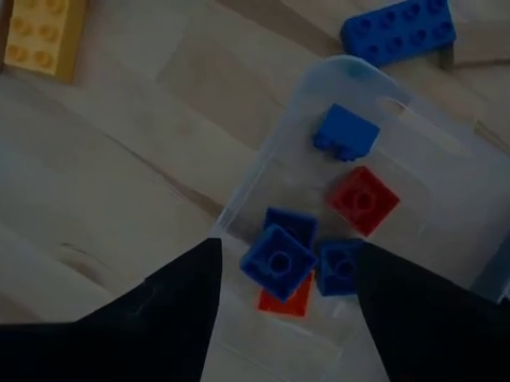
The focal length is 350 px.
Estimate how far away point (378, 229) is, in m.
0.243
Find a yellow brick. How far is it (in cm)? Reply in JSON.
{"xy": [47, 20], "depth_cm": 20.7}
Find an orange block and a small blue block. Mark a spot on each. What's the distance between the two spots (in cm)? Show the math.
Orange block: at (294, 308), depth ≈ 22.0 cm
Small blue block: at (346, 134), depth ≈ 20.1 cm
Offset across the image ≈ 11.2 cm
Depth offset = 22.0 - 20.1 = 1.9 cm
Total distance = √(offset across the image² + depth offset²) = √(11.2² + 1.9²) = 11.4 cm
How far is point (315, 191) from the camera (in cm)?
23.9
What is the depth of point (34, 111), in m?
0.229
